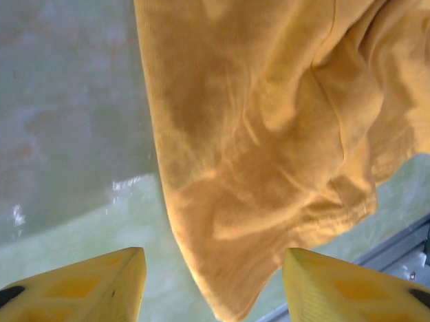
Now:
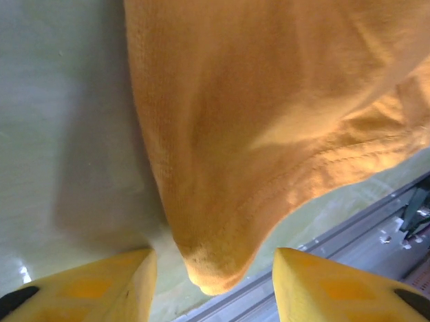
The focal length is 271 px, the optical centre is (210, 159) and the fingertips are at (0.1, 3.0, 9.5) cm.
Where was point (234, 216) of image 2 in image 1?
[235, 277]
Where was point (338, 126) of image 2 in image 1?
[298, 211]
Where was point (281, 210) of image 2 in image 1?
[270, 268]
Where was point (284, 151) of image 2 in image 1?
[264, 233]
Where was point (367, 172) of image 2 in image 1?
[330, 235]
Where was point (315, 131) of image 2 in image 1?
[282, 218]
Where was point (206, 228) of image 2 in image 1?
[216, 287]
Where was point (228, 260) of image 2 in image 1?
[234, 304]
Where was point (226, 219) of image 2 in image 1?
[230, 280]
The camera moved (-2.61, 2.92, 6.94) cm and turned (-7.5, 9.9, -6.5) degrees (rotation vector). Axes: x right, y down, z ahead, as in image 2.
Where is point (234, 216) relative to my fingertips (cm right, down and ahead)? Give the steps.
In image 1: (235, 277)
Lens distortion: small
Corrected for the turn = (235, 277) rotated by (7.5, -9.9, 6.5) degrees = (177, 236)
Disparity in x = 177 - 234 = -57 px
Pixels from centre = 177 - 210 = -33 px
Depth = (focal length * move right - pixels from centre * move ahead) / disparity = (271 * (-2.61) - (-33) * 6.94) / (-57) = (-707.31 - (-229.02)) / (-57) = -478.29 / (-57) = 8.4 cm
Right of the camera = (x - centre x) * depth / focal length = (234 - 210) * 8.4 / 271 = 0.7 cm
Down from the camera = (y - centre y) * depth / focal length = (216 - 159) * 8.4 / 271 = 1.8 cm
From the fingertips = (right, down, depth) - fingertips = (0.7, 1.8, 8.4) - (0.1, 3.0, 9.5) = (0.6, -1.2, -1.1) cm
Between the fingers? maybe
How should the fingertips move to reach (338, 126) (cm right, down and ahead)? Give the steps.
In image 1: (298, 211)
Lens distortion: small
Corrected for the turn = (298, 211) rotated by (7.5, -9.9, 6.5) degrees = (243, 180)
Disparity in x = 243 - 338 = -95 px
Pixels from centre = 243 - 210 = 33 px
Depth = (focal length * move right - pixels from centre * move ahead) / disparity = (271 * (-2.61) - 33 * 6.94) / (-95) = (-707.31 - 229.02) / (-95) = -936.33 / (-95) = 9.9 cm
Right of the camera = (x - centre x) * depth / focal length = (338 - 210) * 9.9 / 271 = 4.7 cm
Down from the camera = (y - centre y) * depth / focal length = (126 - 159) * 9.9 / 271 = -1.2 cm
From the fingertips = (right, down, depth) - fingertips = (4.7, -1.2, 9.9) - (0.1, 3.0, 9.5) = (4.6, -4.2, 0.4) cm
Between the fingers? no
